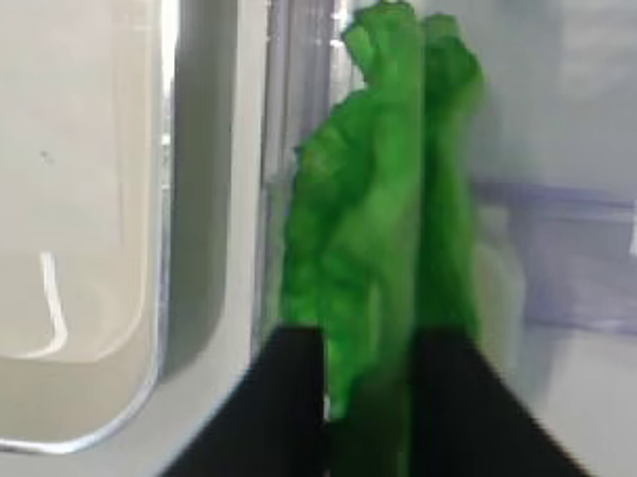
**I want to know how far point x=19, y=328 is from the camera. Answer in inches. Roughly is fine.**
10 inches

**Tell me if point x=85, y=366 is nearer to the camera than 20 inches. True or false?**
true

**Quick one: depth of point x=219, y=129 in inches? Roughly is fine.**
9 inches

